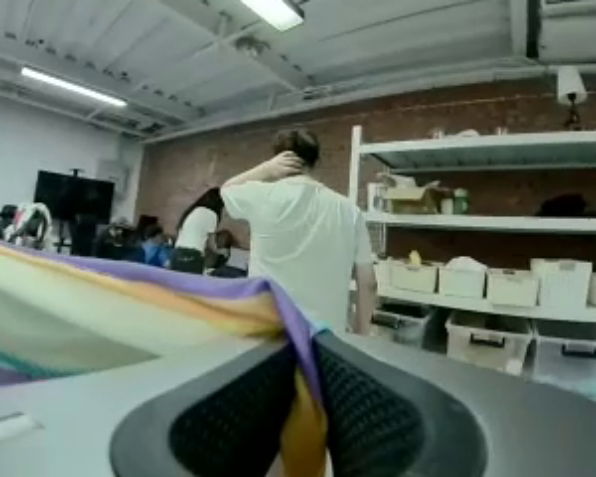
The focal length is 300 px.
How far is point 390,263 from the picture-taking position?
66.35 inches

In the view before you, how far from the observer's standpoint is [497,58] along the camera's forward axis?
1.71 metres

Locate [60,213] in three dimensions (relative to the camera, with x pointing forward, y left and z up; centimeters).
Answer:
(398.0, 366.8, 25.5)

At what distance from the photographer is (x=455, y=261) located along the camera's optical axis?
150.7cm

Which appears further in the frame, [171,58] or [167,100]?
[167,100]

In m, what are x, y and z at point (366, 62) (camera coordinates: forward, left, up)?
(2.413, -0.634, 1.600)

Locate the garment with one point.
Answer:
(62,309)

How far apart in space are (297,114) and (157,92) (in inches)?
81.63

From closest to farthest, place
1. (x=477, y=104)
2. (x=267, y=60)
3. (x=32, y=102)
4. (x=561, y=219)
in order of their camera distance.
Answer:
(x=561, y=219), (x=477, y=104), (x=267, y=60), (x=32, y=102)

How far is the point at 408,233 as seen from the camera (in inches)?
86.68

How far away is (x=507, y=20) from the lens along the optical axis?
1508 millimetres

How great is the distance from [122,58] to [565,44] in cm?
395.3

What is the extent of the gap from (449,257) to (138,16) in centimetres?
311.9

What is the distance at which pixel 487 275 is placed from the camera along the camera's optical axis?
1.36m

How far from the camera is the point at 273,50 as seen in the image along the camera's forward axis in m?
2.37

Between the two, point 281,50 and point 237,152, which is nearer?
point 281,50

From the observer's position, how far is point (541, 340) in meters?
1.16

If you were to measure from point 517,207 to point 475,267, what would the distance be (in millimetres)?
712
